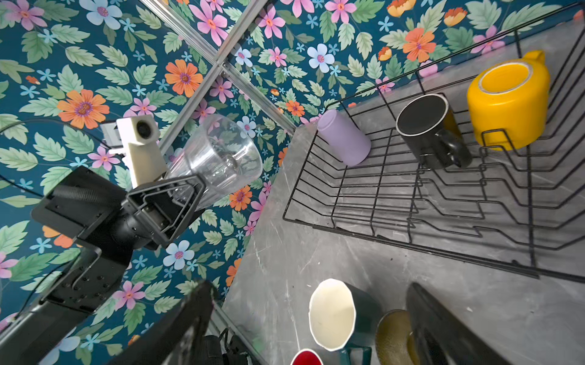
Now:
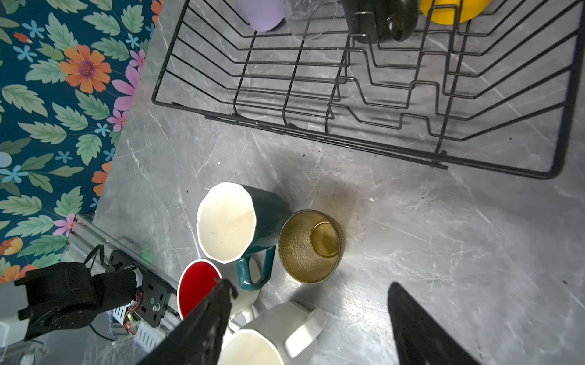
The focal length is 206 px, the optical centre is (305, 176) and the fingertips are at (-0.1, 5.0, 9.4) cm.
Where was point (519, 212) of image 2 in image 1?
out of view
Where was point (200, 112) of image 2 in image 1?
[313, 225]
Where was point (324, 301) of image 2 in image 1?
out of view
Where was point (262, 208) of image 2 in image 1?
[360, 304]
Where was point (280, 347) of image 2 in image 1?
out of view
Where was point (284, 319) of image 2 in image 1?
out of view
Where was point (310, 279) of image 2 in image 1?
out of view
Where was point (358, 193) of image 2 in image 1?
[452, 301]
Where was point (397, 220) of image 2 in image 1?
[505, 336]
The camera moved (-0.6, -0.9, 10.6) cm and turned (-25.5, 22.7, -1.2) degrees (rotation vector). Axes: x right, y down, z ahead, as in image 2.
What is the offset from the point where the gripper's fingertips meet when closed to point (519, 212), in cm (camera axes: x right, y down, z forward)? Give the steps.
Same point in image 1: out of view, so can't triangulate
Depth by eye: about 22.2 cm
Right of the camera: about 23.1 cm
Down from the camera: about 3.7 cm
Offset = (right, down, depth) - fingertips = (23.1, 3.7, 22.2) - (-0.1, 5.0, 9.4) = (23.2, -1.3, 12.8) cm
If I closed now, would that point be between the fingertips? no
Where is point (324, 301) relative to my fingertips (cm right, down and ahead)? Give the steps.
Same point in image 1: out of view, so can't triangulate
Depth by eye: about 28.1 cm
Right of the camera: about 2.6 cm
Down from the camera: about 16.2 cm
Offset = (right, down, depth) - fingertips = (2.6, 16.2, 28.1) - (-0.1, 5.0, 9.4) = (2.7, 11.2, 18.7) cm
If I closed now, would that point be between the fingertips? no
